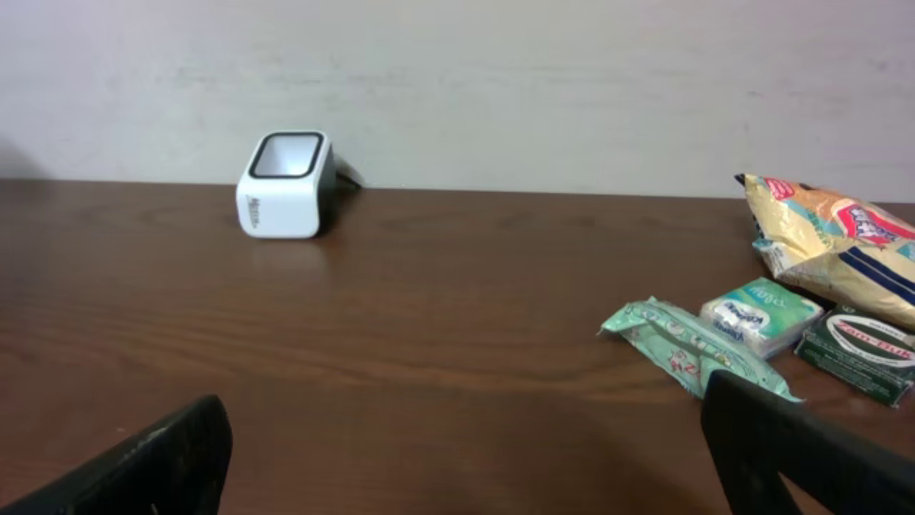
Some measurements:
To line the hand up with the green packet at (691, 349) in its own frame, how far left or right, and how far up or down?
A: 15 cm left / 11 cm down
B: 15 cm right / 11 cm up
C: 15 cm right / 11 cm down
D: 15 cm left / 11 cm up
C

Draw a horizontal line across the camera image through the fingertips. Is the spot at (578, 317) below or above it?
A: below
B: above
B

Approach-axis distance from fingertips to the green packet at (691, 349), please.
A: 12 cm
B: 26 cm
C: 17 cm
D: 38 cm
C

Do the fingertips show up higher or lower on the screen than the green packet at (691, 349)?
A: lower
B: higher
A

